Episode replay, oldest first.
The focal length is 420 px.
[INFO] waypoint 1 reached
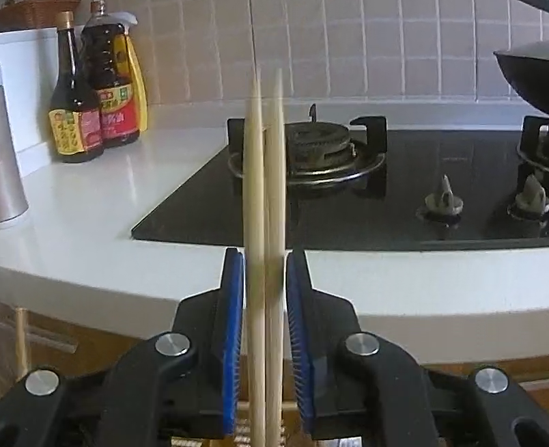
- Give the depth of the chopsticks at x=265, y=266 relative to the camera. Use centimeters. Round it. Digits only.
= 12
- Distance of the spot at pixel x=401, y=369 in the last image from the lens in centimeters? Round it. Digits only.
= 8
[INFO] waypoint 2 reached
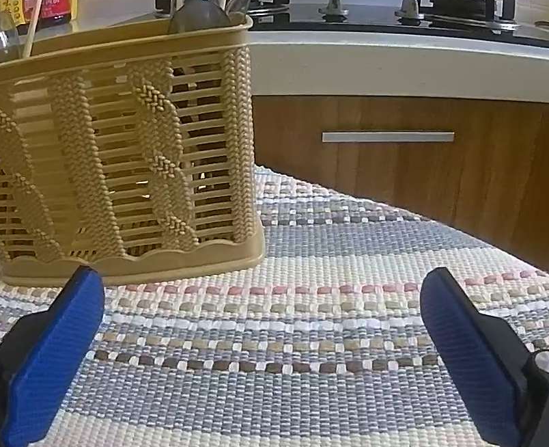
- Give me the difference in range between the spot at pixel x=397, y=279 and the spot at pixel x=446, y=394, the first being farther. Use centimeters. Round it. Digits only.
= 7
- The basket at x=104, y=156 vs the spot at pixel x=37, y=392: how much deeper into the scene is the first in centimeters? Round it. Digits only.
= 13
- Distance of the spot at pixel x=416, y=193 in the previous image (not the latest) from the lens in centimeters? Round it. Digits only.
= 45
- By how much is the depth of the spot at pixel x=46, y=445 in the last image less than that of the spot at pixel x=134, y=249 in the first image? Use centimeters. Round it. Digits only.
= 24
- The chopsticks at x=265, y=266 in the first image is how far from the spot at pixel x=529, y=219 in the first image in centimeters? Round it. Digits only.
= 35
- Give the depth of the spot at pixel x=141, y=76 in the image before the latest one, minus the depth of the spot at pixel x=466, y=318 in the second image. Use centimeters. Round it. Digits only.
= 76
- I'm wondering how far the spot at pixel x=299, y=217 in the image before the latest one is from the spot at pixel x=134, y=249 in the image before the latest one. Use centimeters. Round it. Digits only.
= 17
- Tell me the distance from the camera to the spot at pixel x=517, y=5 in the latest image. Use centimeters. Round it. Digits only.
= 82
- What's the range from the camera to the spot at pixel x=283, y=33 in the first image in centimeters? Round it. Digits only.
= 76
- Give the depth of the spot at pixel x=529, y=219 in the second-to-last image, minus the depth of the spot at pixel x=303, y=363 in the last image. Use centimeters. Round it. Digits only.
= 16
